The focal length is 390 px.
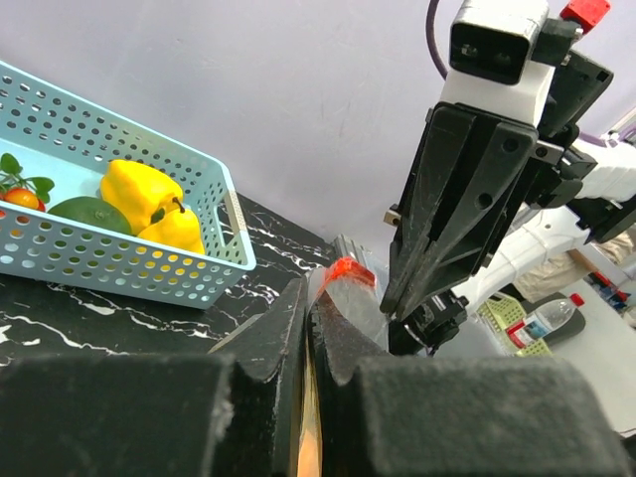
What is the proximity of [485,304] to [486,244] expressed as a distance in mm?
1083

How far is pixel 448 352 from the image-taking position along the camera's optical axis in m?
0.772

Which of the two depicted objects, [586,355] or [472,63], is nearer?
[472,63]

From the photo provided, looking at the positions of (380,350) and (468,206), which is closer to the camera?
(380,350)

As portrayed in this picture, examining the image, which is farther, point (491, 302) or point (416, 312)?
point (491, 302)

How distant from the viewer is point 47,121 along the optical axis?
0.429 meters

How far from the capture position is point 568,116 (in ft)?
0.877

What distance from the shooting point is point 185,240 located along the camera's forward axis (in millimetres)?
383

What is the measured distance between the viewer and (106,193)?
17.18 inches

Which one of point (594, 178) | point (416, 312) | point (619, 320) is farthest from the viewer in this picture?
point (619, 320)

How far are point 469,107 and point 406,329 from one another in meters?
0.409

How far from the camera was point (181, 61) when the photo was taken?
0.606 m

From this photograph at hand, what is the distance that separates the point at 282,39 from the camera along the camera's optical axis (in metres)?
0.603

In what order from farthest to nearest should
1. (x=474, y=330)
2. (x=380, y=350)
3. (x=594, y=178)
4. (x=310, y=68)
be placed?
(x=474, y=330) > (x=310, y=68) > (x=594, y=178) > (x=380, y=350)

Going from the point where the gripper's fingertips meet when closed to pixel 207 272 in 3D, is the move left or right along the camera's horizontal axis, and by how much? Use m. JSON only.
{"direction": "left", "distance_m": 0.101}

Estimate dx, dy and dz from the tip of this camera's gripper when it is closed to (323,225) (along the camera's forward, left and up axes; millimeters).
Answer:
(666, -28, 52)

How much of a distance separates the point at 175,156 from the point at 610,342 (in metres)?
2.252

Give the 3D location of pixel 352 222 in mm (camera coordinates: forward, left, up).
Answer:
(819, -87, 40)

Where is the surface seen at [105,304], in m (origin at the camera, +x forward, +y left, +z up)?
(0.364, 0.193, -0.060)

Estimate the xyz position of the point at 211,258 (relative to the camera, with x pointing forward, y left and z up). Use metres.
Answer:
(0.374, 0.096, -0.017)

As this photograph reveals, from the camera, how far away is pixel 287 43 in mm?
607

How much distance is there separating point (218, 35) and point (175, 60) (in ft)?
0.256

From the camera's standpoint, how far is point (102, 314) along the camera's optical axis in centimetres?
35.5

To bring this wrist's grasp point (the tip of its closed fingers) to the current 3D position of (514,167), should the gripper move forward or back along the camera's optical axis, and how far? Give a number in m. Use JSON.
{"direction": "forward", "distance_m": 0.059}

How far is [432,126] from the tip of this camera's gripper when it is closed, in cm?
13.6

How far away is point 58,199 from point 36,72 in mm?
322

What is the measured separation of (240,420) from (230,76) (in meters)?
0.663
